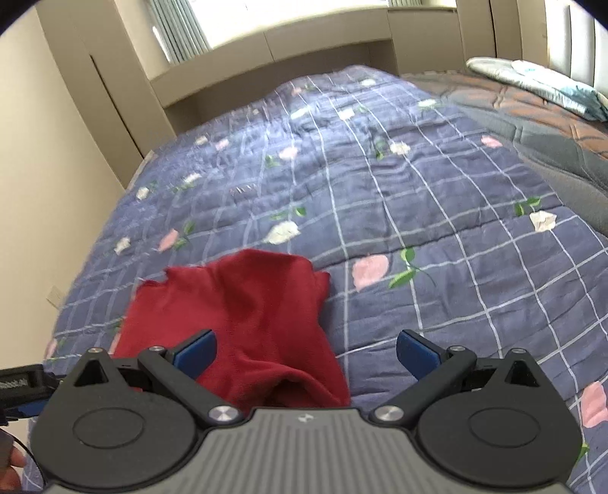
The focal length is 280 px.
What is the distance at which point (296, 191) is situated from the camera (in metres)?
0.45

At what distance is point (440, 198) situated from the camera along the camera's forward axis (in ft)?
1.08

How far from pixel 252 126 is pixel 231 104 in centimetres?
115.8

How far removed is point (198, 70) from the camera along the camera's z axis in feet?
3.82

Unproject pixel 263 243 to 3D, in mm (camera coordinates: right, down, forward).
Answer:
(-60, -28, 383)

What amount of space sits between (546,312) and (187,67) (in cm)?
169.2

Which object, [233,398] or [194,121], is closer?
[233,398]

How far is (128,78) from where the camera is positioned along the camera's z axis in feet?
3.57

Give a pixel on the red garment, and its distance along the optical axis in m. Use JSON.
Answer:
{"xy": [236, 304], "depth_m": 0.263}

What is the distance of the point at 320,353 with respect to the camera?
20.4 centimetres

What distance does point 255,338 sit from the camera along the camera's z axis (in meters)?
0.23

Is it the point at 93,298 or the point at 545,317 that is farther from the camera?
the point at 93,298

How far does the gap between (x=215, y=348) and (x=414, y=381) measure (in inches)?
6.21

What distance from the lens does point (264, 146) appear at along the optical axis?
632 mm

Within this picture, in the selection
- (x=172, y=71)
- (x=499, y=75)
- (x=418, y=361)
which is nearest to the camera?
(x=418, y=361)

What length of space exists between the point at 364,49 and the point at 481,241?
1.87 m

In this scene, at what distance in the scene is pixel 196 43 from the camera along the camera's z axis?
130.8 cm

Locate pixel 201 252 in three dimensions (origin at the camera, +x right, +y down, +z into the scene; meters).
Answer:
(-0.162, -0.018, 0.411)
